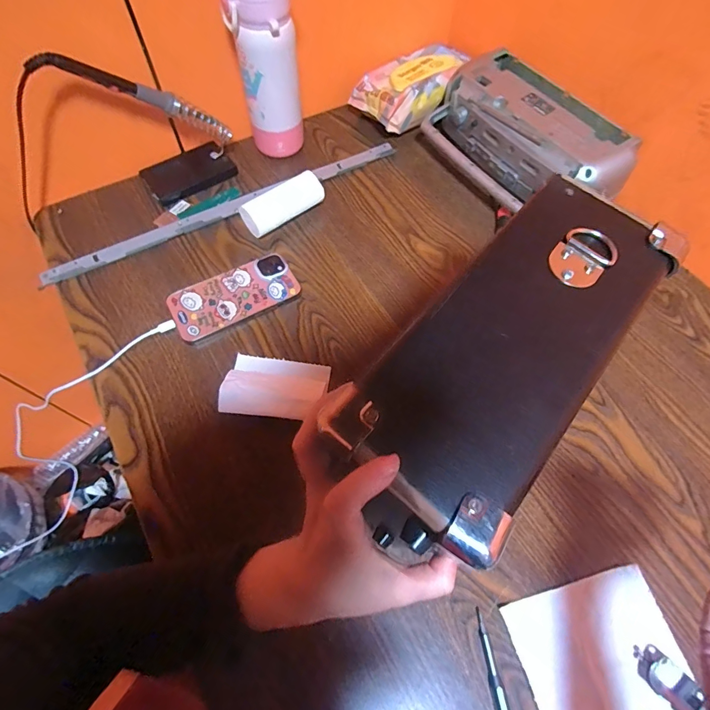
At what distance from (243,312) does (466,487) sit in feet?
1.13

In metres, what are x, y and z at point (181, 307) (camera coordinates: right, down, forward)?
(-0.198, -0.054, 0.452)

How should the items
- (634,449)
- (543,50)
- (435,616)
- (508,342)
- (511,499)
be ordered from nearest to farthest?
(511,499)
(508,342)
(435,616)
(634,449)
(543,50)

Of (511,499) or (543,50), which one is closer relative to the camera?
(511,499)

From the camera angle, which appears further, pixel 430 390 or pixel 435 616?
pixel 435 616

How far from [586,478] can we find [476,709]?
222 mm

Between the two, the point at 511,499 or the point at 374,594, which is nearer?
the point at 511,499

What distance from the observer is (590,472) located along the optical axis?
15.66 inches

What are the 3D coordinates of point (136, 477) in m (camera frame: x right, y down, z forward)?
(-0.208, 0.117, 0.379)

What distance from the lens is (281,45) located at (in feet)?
1.48

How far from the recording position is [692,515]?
38.2cm

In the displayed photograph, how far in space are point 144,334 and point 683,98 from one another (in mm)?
649

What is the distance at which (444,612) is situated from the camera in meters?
0.34

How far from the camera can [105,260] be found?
1.592 feet

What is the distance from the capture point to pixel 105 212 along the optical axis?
0.52 meters

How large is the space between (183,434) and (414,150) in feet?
1.66

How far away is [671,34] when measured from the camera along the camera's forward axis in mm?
433

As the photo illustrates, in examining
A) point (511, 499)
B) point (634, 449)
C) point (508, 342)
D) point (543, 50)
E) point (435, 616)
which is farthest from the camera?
point (543, 50)

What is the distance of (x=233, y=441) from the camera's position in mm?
391

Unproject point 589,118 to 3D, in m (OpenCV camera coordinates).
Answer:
(0.301, -0.304, 0.512)

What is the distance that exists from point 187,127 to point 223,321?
30.4cm

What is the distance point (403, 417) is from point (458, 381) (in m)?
0.04

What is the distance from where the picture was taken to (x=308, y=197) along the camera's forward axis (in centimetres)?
50.8
